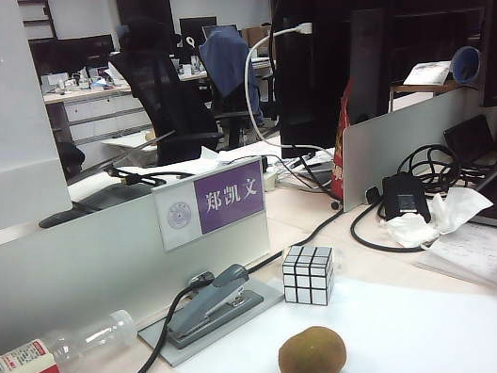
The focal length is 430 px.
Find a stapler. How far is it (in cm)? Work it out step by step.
Pixel: (219, 301)
Edge pixels: (168, 330), (243, 285)
Apparent size = √((243 - 168)² + (330 - 285)²) = 87 px
True size ≈ 10.8 cm
Depth = focal length · true size / apparent size = 430 · 10.8 / 87 = 53.4 cm
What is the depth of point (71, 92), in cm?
367.5
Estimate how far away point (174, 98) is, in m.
2.008
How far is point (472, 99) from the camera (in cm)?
104.9
